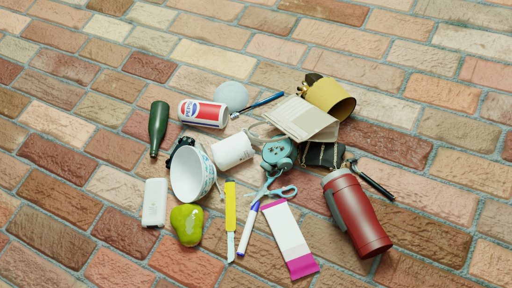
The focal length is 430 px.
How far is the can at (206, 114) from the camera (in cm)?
119.8
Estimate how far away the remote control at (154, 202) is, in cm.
112.1
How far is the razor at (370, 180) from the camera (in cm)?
104.0
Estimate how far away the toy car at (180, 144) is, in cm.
117.1
